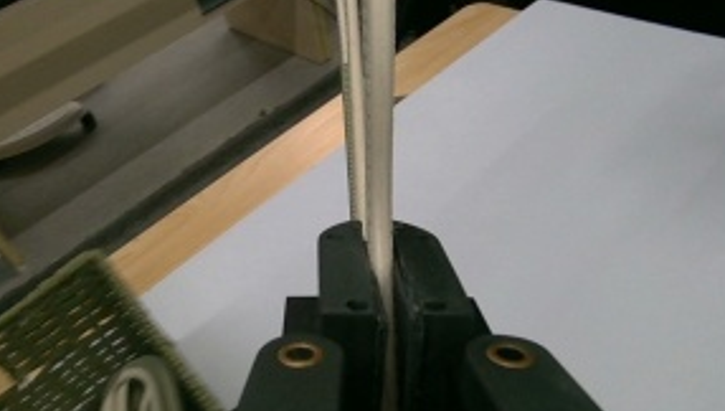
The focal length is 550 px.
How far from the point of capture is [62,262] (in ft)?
4.619

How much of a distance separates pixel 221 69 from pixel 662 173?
174.9 centimetres

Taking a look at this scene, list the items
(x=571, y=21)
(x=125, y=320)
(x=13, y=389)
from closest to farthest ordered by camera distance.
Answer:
(x=13, y=389) < (x=125, y=320) < (x=571, y=21)

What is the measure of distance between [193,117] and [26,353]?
1.548 metres

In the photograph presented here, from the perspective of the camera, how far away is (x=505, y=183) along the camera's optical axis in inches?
19.91

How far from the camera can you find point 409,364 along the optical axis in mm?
82

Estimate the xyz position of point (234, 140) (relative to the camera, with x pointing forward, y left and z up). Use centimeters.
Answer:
(166.6, 39.3, 19.6)

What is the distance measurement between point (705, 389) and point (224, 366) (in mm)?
323

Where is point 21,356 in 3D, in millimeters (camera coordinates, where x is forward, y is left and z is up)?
(330, 219, -97)

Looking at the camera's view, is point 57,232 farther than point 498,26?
Yes

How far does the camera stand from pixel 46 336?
1.115 ft

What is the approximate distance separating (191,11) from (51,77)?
1.390 feet

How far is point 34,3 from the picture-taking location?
123.6cm

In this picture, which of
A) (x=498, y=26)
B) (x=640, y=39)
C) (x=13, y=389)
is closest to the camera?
(x=13, y=389)

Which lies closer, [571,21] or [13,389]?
[13,389]

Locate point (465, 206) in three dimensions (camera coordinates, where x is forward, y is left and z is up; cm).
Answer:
(49.2, -8.9, -0.2)

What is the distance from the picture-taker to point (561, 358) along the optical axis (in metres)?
0.378

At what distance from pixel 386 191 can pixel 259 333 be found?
0.360m

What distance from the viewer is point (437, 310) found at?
0.270 feet

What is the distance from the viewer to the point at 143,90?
1975mm

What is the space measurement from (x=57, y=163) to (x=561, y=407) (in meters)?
1.961

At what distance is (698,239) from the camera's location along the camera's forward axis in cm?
43.3

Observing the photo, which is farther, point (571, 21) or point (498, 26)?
point (498, 26)
